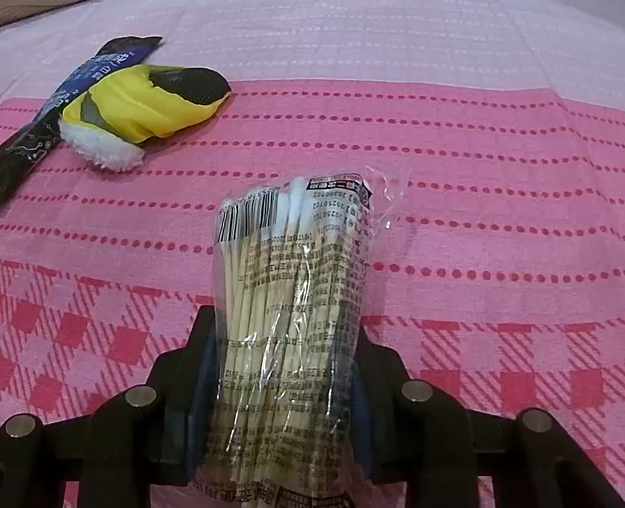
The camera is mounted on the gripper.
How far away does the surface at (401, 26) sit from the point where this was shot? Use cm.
Approximately 22.2 cm.
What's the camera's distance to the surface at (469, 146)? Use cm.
Approximately 16.2 cm.
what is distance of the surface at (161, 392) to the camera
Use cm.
Approximately 8.0 cm.
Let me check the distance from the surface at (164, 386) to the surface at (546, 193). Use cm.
Approximately 15.2 cm.
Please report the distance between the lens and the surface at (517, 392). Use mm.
Approximately 108 mm.
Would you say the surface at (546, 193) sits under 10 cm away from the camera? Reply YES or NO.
NO.
